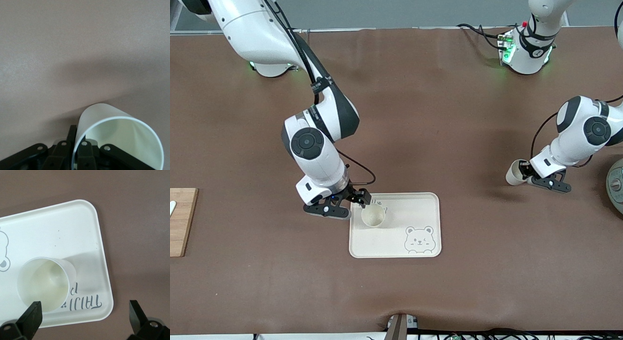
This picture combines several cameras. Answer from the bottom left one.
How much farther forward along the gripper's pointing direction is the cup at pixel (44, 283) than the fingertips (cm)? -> 12.0
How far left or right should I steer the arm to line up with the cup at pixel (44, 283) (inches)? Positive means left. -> +3.4
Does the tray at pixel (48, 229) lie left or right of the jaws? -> left
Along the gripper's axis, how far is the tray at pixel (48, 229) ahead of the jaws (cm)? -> 13.2
